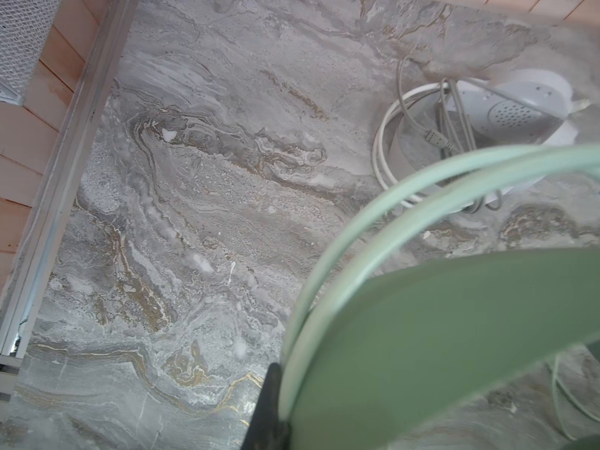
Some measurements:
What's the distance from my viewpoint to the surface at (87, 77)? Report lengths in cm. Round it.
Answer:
around 39 cm
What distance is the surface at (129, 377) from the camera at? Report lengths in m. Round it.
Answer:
around 0.29 m
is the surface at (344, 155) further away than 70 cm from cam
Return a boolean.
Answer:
false
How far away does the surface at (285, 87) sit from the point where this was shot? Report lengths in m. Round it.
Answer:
around 0.38 m
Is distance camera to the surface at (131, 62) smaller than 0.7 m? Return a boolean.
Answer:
true
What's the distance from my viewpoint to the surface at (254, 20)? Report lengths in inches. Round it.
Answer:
around 16 in
